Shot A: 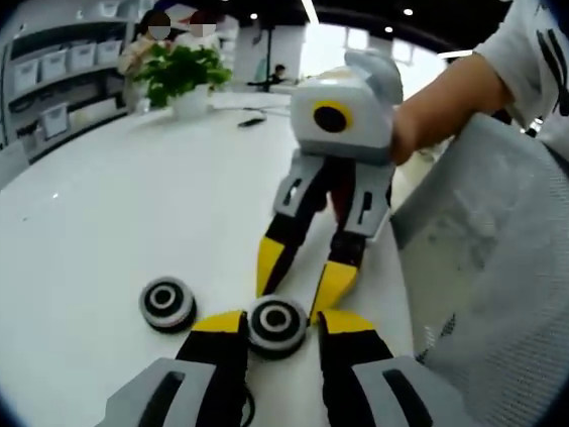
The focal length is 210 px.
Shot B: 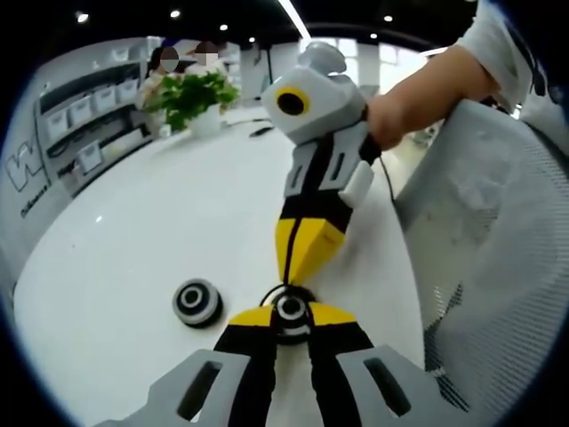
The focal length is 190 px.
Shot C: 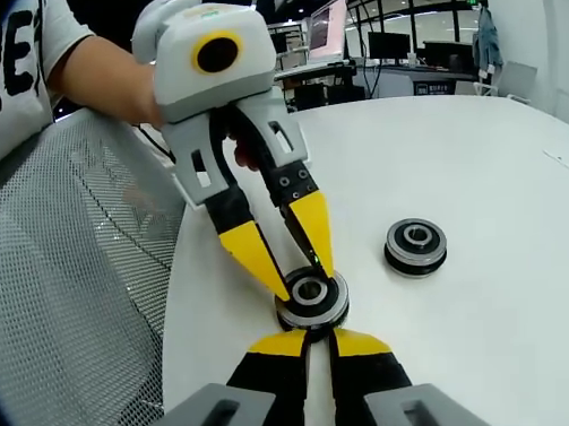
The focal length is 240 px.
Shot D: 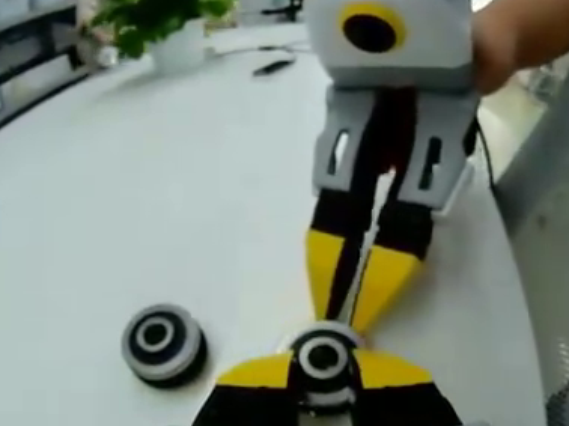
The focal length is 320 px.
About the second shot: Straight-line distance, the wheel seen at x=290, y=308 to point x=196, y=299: 7 cm.
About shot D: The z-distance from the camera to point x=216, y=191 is 26 cm.
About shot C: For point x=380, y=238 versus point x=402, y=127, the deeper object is point x=402, y=127.
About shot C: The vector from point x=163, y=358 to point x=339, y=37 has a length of 81 cm.
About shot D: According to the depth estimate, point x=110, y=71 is 98 cm from the camera.
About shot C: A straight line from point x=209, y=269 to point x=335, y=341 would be 12 cm long.
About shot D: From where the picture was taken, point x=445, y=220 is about 21 cm away.
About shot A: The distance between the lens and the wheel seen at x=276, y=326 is 12 cm.
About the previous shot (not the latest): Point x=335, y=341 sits 10 cm from the camera.
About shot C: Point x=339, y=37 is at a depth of 57 cm.
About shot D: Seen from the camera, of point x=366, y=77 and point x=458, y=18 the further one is point x=366, y=77.
